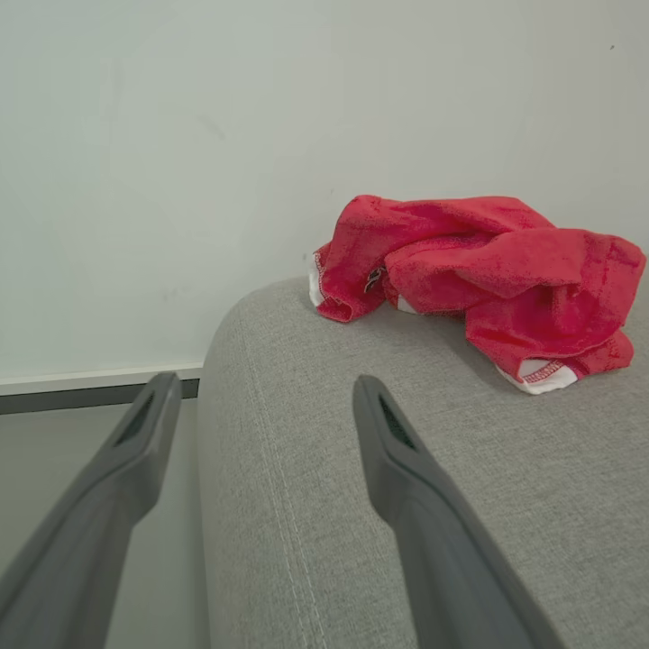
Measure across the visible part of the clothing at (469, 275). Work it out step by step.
Actual size ≈ 18.1 cm
Opposite edges: (336, 226), (623, 333)
Size in pixels = sqrt((623 - 336)^2 + (333 - 226)^2) = 306 px
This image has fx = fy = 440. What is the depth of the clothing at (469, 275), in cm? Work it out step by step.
Distance = focal length * actual size / size in pixels = 440 * 18.1 / 306 = 26.0 cm
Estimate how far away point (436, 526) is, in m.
0.069
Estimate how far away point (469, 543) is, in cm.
6.5
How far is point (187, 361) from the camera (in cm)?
73.9
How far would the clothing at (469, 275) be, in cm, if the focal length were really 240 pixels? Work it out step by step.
Distance = focal length * actual size / size in pixels = 240 * 18.1 / 306 = 14.2 cm
